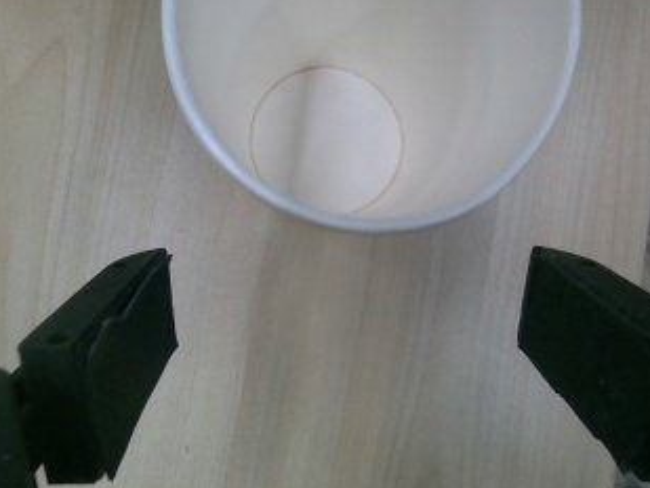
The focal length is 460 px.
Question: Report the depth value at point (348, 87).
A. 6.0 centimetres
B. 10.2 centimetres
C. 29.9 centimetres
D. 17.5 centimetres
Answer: D. 17.5 centimetres

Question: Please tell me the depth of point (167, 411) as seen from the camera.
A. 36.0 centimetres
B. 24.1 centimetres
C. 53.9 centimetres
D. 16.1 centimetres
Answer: D. 16.1 centimetres

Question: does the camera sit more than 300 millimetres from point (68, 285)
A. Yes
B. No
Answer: B. No

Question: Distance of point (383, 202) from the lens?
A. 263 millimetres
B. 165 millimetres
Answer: B. 165 millimetres

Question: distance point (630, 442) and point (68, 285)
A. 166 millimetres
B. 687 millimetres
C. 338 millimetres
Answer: A. 166 millimetres

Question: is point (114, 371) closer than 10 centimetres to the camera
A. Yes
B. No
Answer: A. Yes

